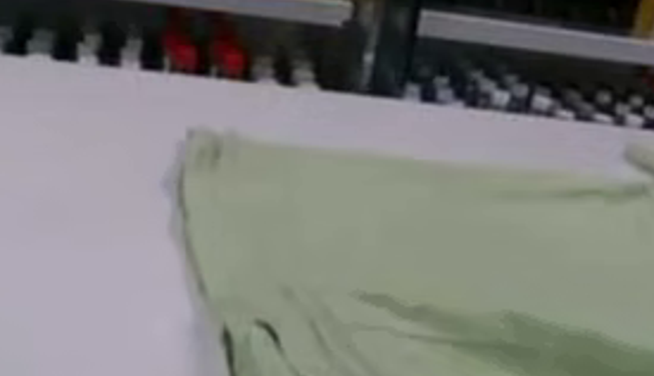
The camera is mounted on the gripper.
Depth of the surface at column 181, row 151 from the viewer? Roughly is fine. 45 centimetres
The surface at column 277, row 60 closer than 60 centimetres to the lens? No
Which of the surface at column 27, row 84 and the surface at column 567, row 1 is at the greater distance from the camera? The surface at column 567, row 1
How far would I have to move to get from the surface at column 27, row 84 to the surface at column 13, row 282 in a straight line? Roughly is fine. 22 centimetres
From where this photo was taken, how far away is the surface at column 155, row 260? Roughly is fine. 34 centimetres
Find the real distance, not the image one, between the surface at column 277, row 60 and the surface at column 621, row 8. Roughly is fine. 62 centimetres
Find the depth of the surface at column 13, row 282. Roughly is fine. 31 centimetres
